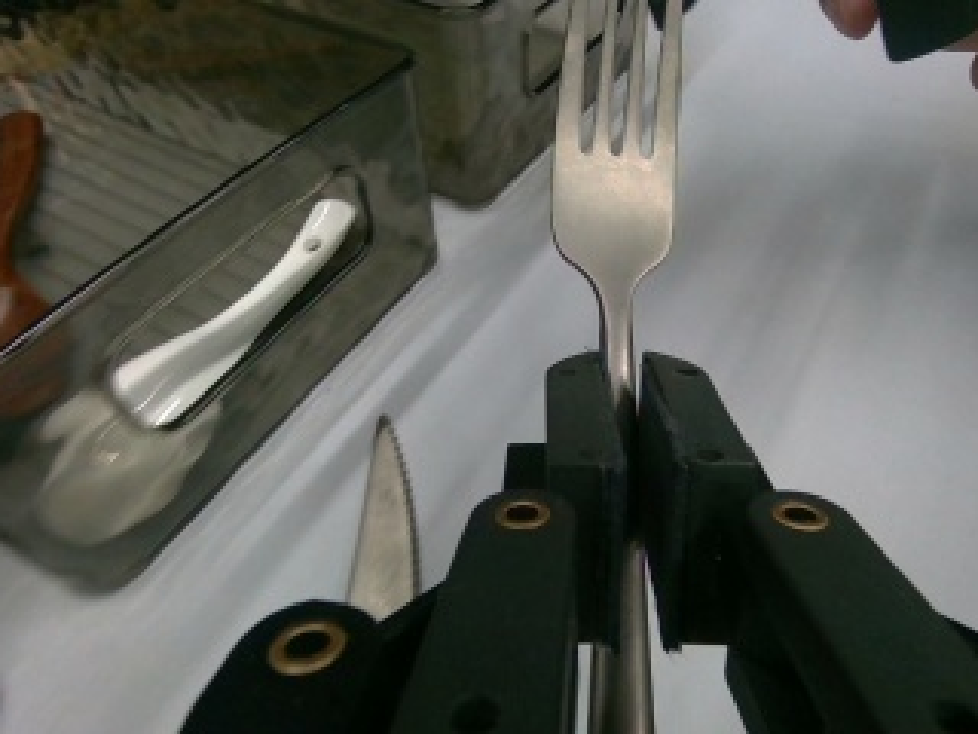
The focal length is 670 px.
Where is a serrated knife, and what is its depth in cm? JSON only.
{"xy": [380, 521], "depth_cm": 18.2}
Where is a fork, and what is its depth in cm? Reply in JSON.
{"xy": [612, 200], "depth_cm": 12.4}
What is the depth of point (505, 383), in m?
0.212
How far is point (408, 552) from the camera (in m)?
0.177
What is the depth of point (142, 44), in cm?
25.2
